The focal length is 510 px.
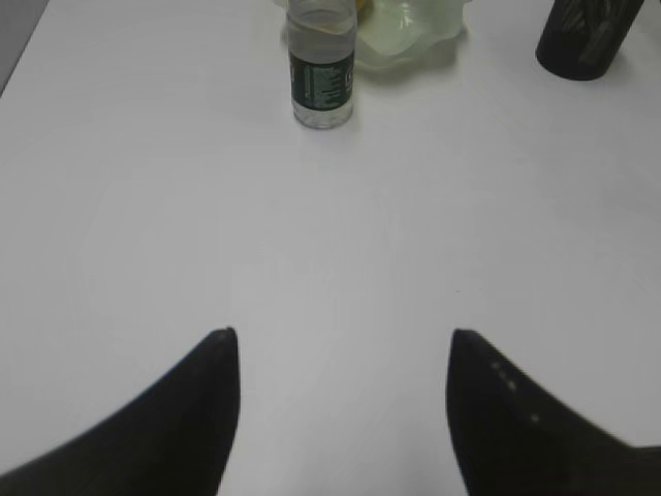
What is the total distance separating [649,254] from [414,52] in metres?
0.287

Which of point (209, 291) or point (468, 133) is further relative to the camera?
point (468, 133)

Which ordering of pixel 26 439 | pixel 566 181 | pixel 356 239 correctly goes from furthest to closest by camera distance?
pixel 566 181 → pixel 356 239 → pixel 26 439

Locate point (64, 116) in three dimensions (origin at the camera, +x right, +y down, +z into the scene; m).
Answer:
(-0.257, -0.110, 0.495)

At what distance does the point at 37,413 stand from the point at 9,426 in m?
0.017

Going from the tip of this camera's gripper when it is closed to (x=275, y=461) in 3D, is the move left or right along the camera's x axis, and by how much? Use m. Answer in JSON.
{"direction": "left", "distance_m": 0.037}

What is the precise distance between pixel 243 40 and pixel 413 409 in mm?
434

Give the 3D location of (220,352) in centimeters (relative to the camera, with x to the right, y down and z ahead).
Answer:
(-2.2, 2.5, 10.3)

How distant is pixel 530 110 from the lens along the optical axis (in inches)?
20.17

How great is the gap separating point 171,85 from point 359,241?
0.881 ft

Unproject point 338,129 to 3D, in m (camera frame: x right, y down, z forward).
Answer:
(0.007, -0.097, 0.491)

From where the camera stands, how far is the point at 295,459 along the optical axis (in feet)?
1.044

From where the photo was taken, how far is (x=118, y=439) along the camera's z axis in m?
0.074

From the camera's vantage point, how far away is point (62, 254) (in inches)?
15.85

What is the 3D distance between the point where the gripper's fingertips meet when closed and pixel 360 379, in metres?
0.239

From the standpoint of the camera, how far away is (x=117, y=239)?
1.352 ft

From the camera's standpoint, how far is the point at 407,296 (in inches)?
15.21

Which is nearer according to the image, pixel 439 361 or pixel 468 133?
pixel 439 361

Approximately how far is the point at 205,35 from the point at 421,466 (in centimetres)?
49.0

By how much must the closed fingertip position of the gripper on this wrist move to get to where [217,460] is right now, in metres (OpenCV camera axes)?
(-0.025, 0.014, -0.018)

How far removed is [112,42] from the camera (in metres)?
0.566

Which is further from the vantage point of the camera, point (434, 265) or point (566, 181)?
point (566, 181)

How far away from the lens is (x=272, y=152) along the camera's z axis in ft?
1.548

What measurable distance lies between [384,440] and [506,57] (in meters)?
0.432

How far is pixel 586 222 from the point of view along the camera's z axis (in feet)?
1.414

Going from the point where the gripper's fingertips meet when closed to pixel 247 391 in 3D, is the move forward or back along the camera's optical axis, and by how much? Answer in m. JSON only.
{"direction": "forward", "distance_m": 0.221}

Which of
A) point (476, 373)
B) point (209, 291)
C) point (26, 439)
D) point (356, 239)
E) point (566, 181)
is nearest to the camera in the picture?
point (476, 373)
